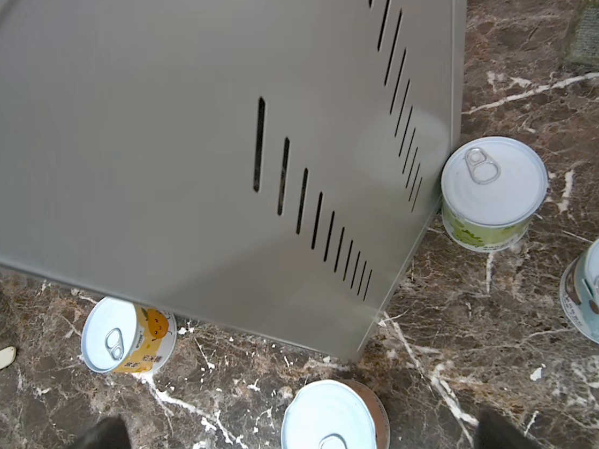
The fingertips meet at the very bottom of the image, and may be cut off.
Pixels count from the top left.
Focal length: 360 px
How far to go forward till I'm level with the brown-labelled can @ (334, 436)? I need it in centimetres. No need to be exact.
11
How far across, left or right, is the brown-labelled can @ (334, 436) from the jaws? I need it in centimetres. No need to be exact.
3 to the right
